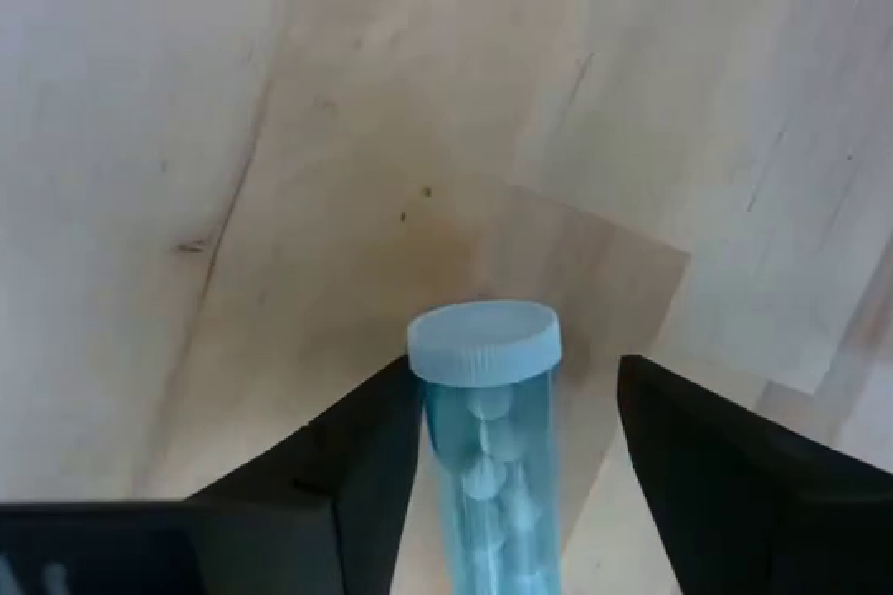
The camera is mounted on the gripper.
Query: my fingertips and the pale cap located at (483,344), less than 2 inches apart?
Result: Yes
